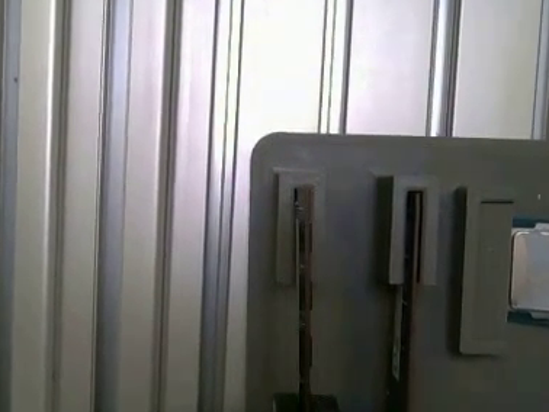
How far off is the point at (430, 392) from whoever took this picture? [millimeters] 204 millimeters.
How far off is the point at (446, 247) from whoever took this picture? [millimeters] 201 millimeters.
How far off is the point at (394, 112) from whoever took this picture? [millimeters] 208 millimeters.
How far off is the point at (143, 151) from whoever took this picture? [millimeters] 205 millimeters.
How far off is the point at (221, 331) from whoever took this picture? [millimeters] 208 millimeters.
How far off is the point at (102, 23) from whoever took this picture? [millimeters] 205 millimeters.
